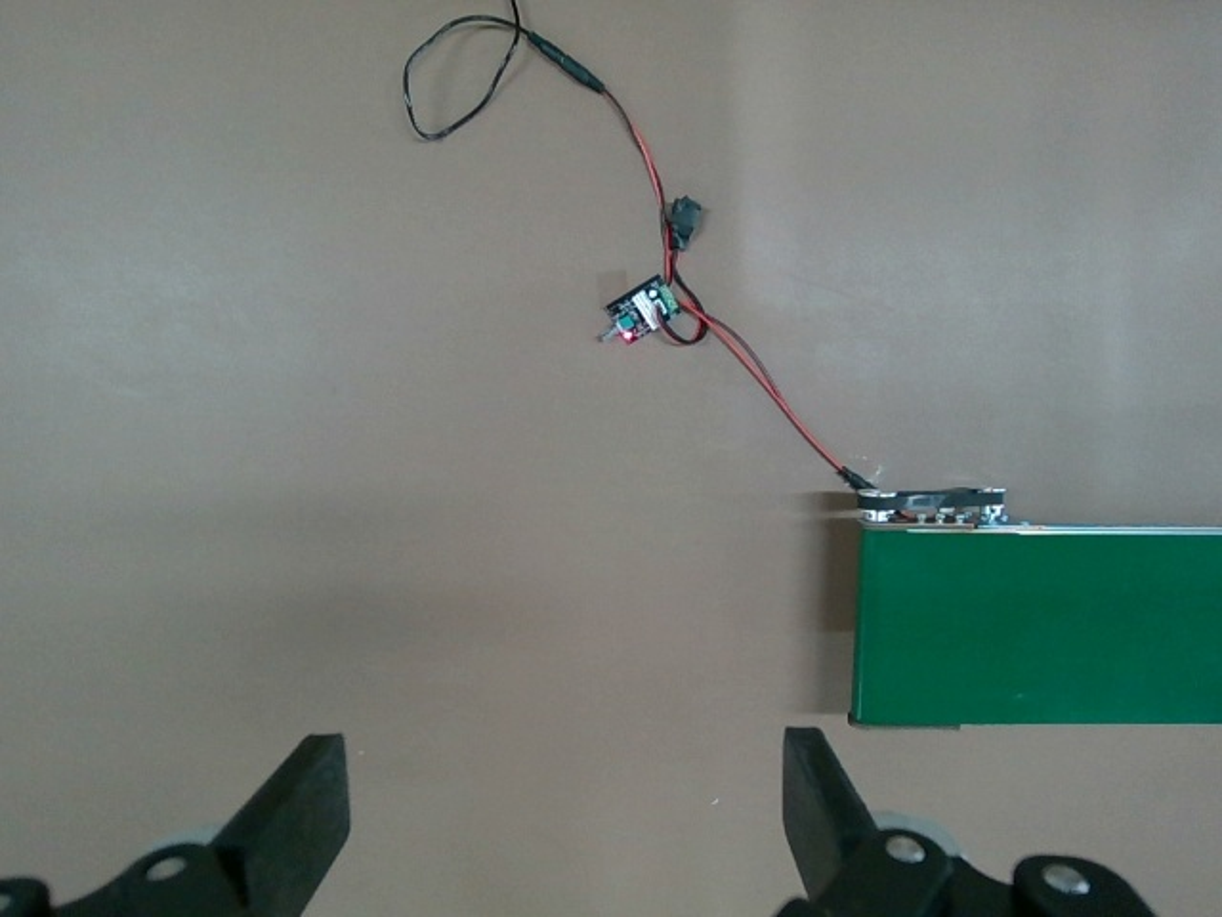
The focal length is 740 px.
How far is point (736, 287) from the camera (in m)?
0.586
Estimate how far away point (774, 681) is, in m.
0.623
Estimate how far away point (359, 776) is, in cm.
62.7
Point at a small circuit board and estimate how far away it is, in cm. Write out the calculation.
Pixel: (638, 314)
Edge pixels: (602, 335), (671, 293)
Size in the image = √((671 - 602)² + (335 - 293)²) = 81 px
Physical size ≈ 6.3 cm
Distance = focal length × physical size / size in the image = 740 × 6.3 / 81 = 57.6 cm
